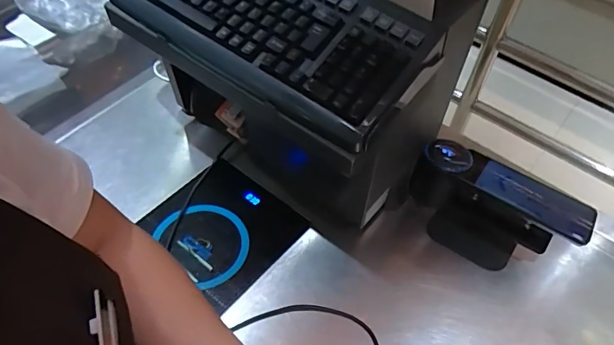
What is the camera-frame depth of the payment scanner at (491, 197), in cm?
62.9
